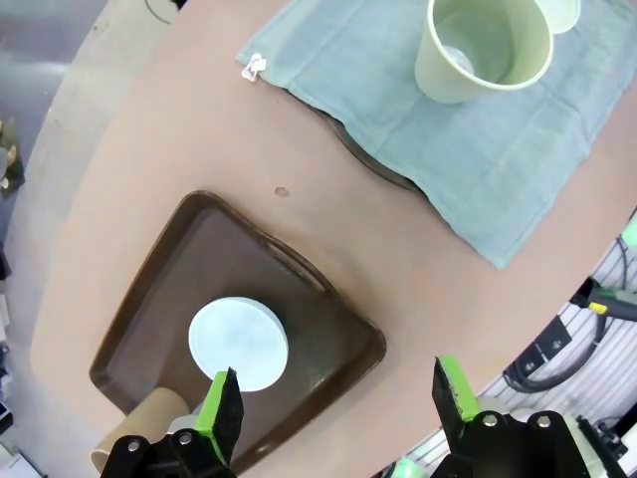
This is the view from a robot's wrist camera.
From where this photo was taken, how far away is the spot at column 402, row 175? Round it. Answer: roughly 35 cm
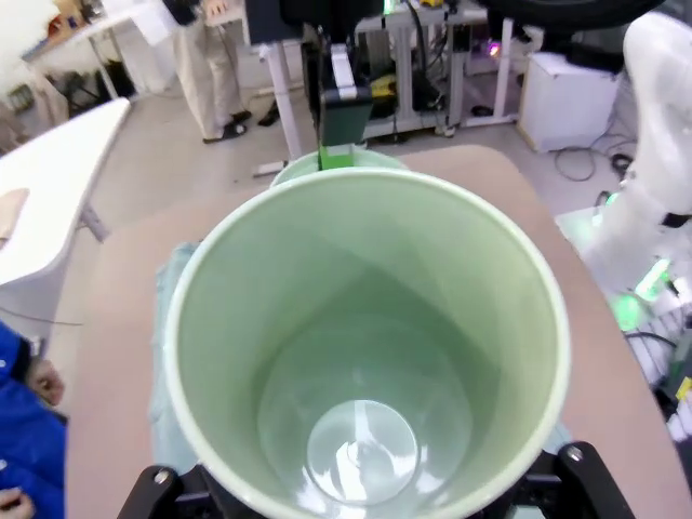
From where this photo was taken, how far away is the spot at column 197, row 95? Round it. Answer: roughly 197 cm
